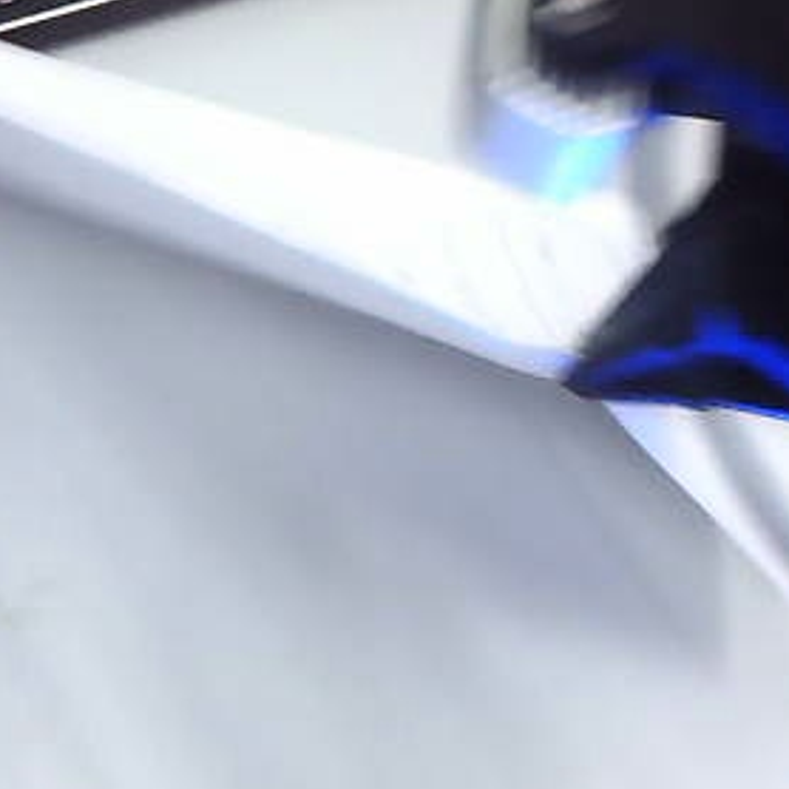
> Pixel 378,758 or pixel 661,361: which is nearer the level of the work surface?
Pixel 378,758
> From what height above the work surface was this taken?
Approx. 30.5 centimetres
